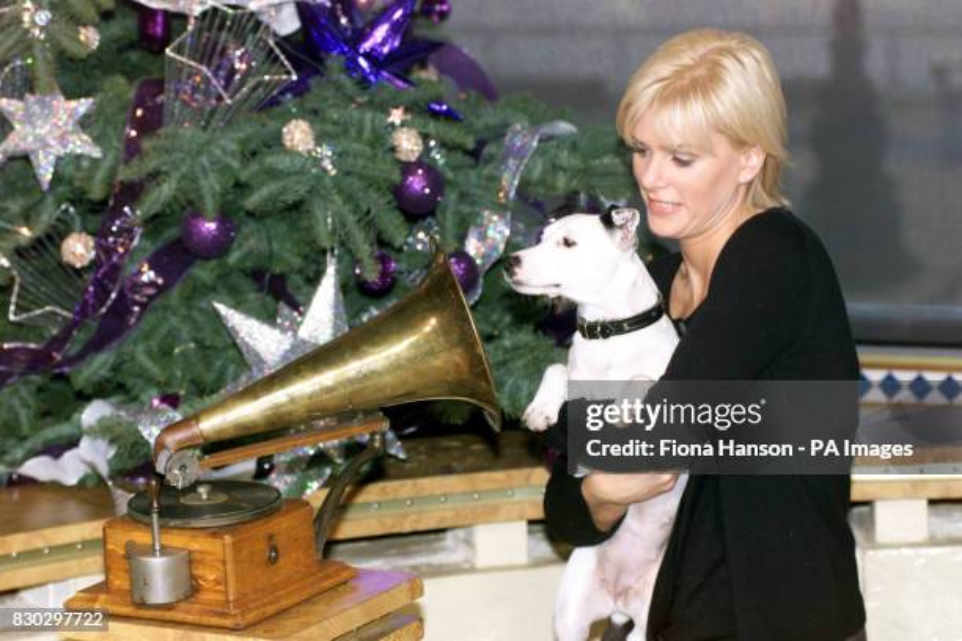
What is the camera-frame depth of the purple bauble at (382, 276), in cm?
284.4
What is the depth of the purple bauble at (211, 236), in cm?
268.4
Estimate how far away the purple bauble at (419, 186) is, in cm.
276.2
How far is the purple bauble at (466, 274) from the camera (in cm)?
280.9
